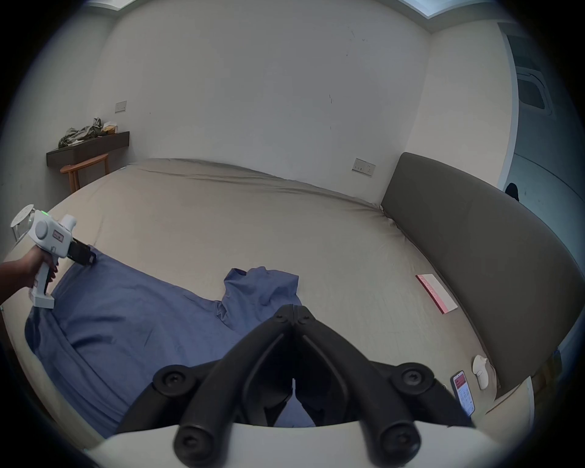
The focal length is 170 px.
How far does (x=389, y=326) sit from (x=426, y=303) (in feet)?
0.794

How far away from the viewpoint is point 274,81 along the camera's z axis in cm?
84.4

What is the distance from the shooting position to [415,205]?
897mm

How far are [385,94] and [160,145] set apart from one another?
1763mm

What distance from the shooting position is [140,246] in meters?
0.357

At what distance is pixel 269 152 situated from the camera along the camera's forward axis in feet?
3.680

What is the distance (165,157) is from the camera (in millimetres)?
1068

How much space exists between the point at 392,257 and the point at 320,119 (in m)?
0.967

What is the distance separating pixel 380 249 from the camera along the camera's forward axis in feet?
2.268

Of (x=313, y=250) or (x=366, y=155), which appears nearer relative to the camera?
(x=313, y=250)

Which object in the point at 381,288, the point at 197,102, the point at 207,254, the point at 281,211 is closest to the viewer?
the point at 207,254

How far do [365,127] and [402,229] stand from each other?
2.489 ft

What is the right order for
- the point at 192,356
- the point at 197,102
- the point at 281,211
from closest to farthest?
the point at 192,356
the point at 281,211
the point at 197,102

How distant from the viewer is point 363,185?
1.263m

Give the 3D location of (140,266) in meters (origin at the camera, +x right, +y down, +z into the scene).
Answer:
(-0.369, 0.077, 0.312)

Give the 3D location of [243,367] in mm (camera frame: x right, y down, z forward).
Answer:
(-19, 51, 53)

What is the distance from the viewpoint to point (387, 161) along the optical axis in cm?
115.2

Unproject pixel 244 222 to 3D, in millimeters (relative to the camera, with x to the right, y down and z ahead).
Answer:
(-168, -41, 594)

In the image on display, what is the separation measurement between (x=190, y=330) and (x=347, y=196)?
1.238m

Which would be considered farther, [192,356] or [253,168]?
[253,168]

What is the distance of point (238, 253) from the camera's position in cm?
46.0

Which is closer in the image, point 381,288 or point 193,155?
point 381,288

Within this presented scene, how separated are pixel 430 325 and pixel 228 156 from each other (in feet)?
4.699
